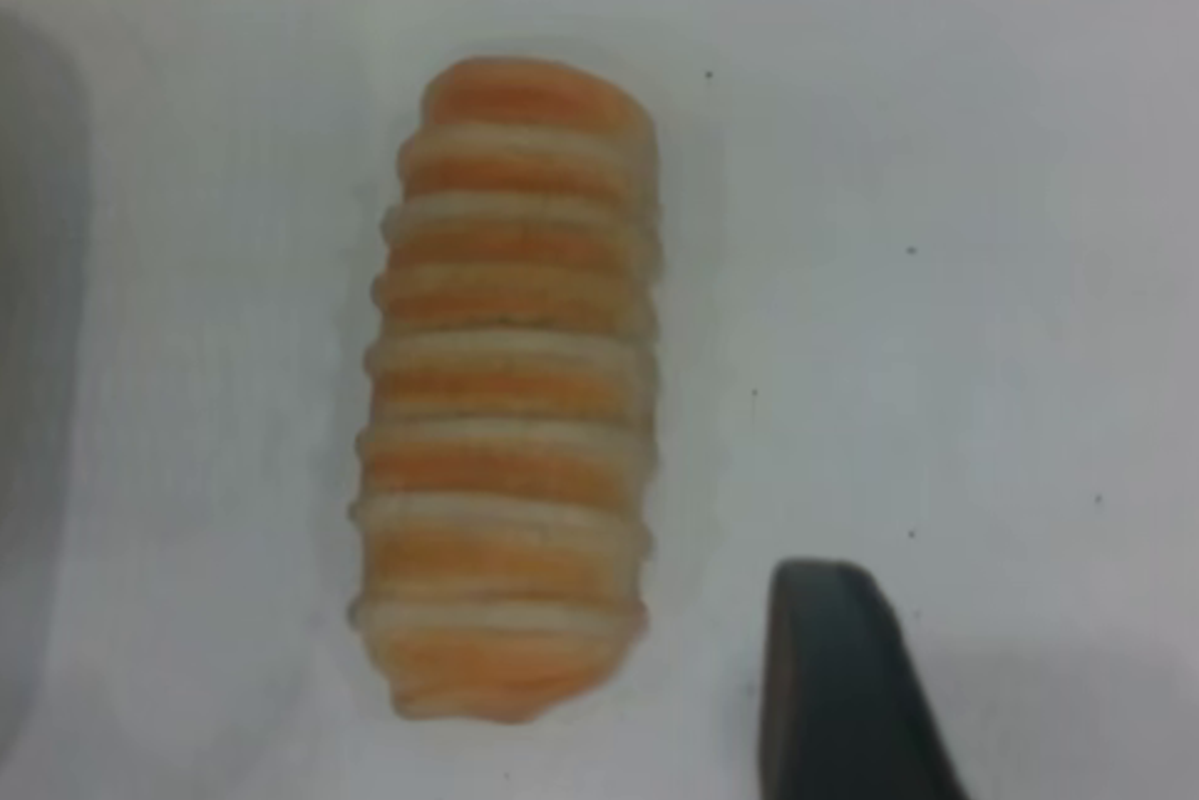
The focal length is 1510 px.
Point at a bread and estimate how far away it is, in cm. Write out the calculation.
Location: (510, 386)
Edge pixels: (489, 718), (534, 61)
Size in pixels = √((534 − 489)² + (718 − 61)²) = 659 px
True size ≈ 14.1 cm
Distance from the camera = focal length × true size / size in pixels = 1510 × 14.1 / 659 = 32.3 cm
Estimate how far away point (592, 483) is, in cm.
30.4
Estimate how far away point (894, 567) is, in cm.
33.3
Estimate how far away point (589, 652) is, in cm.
29.7
